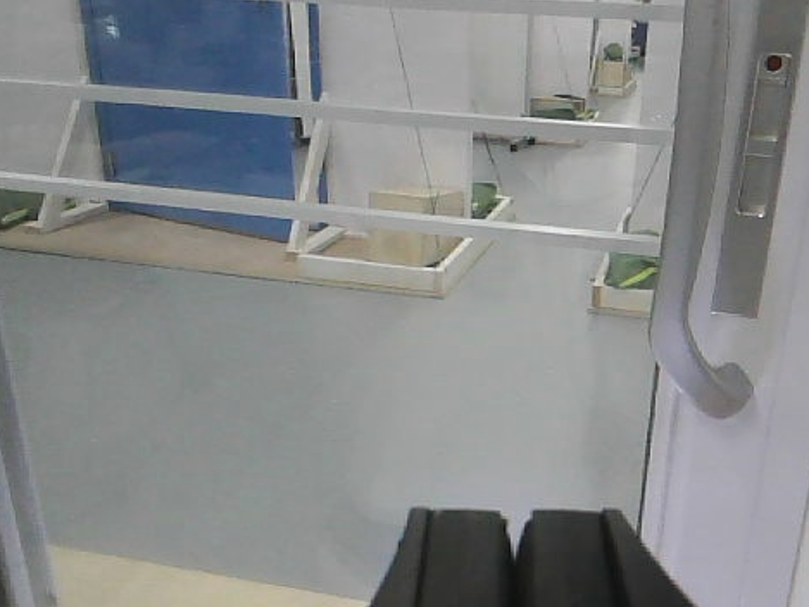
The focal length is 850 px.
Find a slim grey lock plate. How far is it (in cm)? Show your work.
Location: (740, 230)
Edge pixels: (741, 131), (785, 139)
Size in pixels = √((785 − 741)² + (139 − 131)²) = 45 px
Actual size ≈ 2.5 cm
Depth = focal length × actual size ÷ size in pixels = 850 × 2.5 ÷ 45 = 47.2 cm
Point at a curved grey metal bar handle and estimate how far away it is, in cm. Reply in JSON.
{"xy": [720, 390], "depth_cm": 50.1}
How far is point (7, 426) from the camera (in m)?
0.74
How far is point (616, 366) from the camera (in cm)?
56.6
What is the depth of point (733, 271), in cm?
50.7
